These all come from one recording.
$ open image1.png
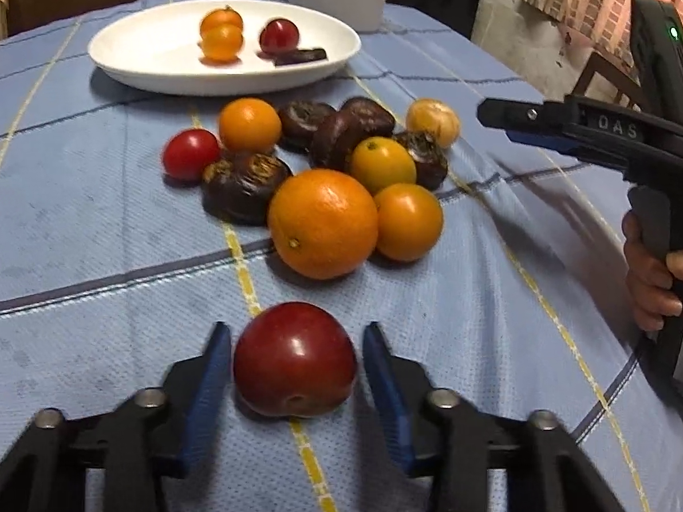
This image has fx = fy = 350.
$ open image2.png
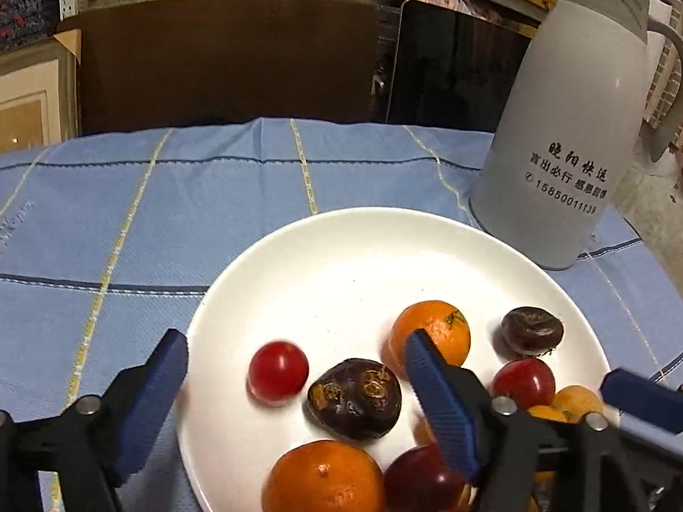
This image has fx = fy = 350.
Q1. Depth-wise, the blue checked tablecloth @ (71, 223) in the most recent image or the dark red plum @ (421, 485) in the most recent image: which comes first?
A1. The dark red plum.

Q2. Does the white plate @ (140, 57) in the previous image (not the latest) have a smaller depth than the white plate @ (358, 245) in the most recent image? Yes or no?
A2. No.

